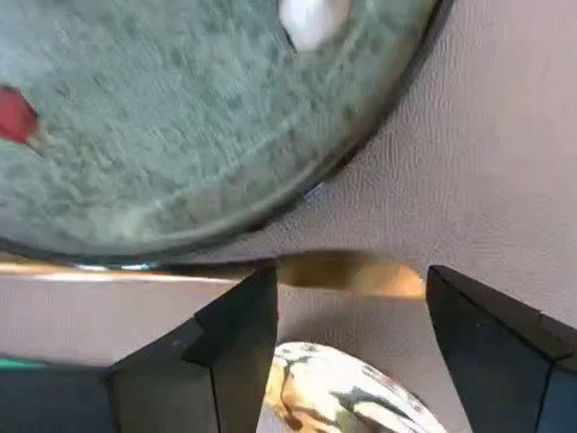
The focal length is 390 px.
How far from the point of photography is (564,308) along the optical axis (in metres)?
0.117

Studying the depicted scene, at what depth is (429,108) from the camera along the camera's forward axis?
0.389 feet

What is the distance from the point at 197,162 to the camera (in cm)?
12.8

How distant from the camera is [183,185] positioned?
0.426ft

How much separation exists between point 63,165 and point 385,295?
11.8 cm

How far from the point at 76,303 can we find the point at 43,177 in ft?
0.163

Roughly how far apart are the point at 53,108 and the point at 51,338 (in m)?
0.090

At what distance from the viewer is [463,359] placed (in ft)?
0.272

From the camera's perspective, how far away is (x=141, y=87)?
0.129 meters

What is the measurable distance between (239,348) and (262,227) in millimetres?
68

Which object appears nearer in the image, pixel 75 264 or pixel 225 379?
pixel 225 379

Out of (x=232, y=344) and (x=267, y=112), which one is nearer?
(x=232, y=344)

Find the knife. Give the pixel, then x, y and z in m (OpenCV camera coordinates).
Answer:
[119, 271], at (-0.062, 0.020, 0.148)

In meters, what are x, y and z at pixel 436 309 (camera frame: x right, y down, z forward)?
(0.038, 0.024, 0.097)

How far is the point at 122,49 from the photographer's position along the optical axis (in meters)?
0.129

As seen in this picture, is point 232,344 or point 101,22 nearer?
point 232,344

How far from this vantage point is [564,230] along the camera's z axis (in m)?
0.114

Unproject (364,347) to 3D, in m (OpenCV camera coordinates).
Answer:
(0.027, 0.046, 0.134)
